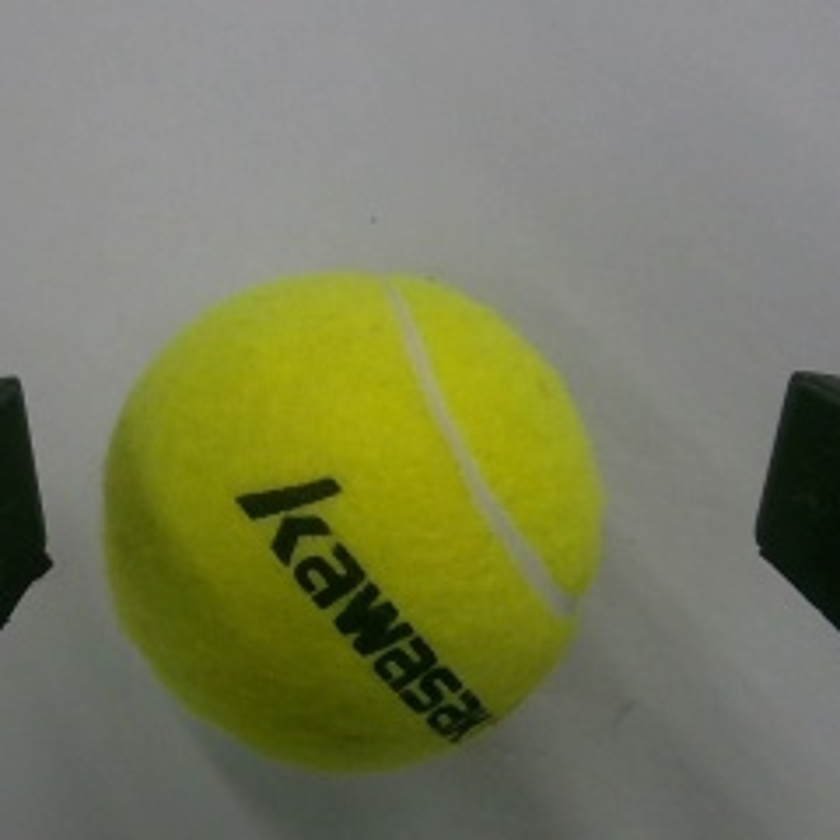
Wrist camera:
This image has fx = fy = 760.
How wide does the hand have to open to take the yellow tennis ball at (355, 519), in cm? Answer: 5.9
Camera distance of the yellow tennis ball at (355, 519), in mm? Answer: 76
